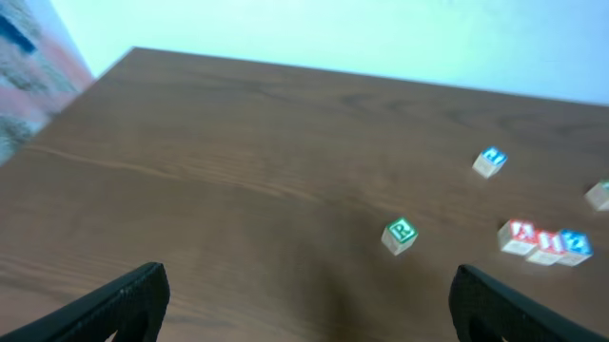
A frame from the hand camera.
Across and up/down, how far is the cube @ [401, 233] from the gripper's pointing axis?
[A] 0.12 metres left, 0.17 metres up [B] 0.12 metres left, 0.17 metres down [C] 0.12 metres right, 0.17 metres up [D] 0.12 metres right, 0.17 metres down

D

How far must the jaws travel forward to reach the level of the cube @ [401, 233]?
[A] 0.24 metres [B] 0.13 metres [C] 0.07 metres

A

